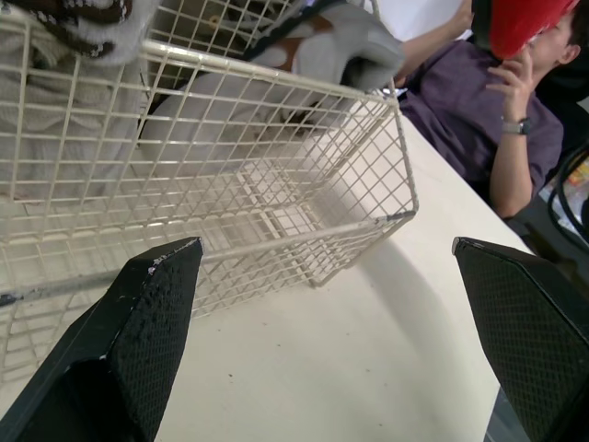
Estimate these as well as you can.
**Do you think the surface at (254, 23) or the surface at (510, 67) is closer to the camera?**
the surface at (254, 23)

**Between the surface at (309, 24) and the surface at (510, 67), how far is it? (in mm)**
around 836 millimeters

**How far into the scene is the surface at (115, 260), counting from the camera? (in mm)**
around 197 millimeters

